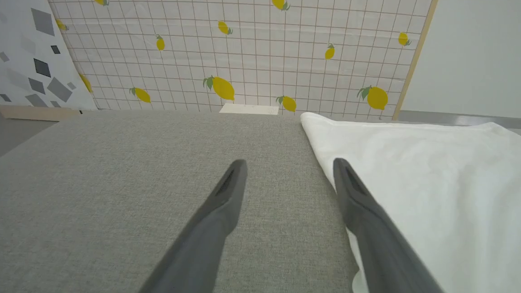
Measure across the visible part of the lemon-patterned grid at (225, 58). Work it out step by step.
Real size ≈ 126.0 cm
Opposite edges: (73, 58), (412, 58)
Size in pixels = 412 − 73 = 339 px
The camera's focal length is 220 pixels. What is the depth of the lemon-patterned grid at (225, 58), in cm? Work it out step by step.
Distance = focal length × real size ÷ size in pixels = 220 × 126.0 ÷ 339 = 81.8 cm
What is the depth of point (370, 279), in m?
0.078
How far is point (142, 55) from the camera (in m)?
0.810
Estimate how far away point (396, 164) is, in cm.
26.3
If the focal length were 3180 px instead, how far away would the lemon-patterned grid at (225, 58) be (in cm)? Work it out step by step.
Distance = focal length × real size ÷ size in pixels = 3180 × 126.0 ÷ 339 = 1181.9 cm
